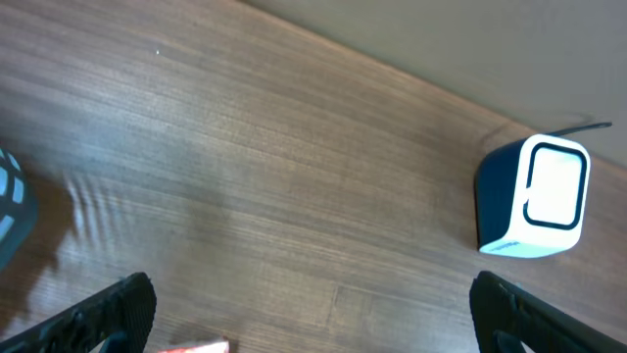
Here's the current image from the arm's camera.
**Question:** please estimate depth for the point at column 338, row 93
Tell me briefly.
**Answer:** It's 38.5 cm away.

**Question:** In three-dimensional space, how far apart are the point at column 338, row 93 and the point at column 564, row 168? Tell me briefly.
**Answer:** Around 25.4 cm, point to point.

**Question:** Give me the range from the camera to the point at column 52, row 268. Tell me briefly.
**Answer:** It's 25.8 cm away.

**Question:** Estimate the distance from the camera to the point at column 564, row 168. Tell me briefly.
**Answer:** Estimated at 32.4 cm.

